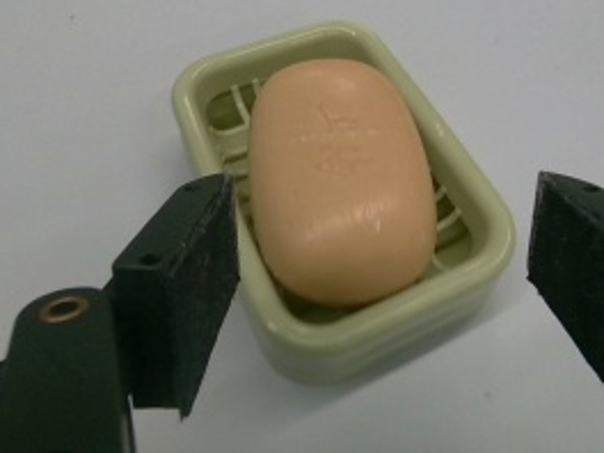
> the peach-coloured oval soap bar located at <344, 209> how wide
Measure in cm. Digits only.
5.5
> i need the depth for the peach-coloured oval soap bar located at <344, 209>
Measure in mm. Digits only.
141
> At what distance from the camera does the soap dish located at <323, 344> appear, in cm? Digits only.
13.2
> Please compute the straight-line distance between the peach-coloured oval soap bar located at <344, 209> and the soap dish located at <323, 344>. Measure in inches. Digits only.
1.5
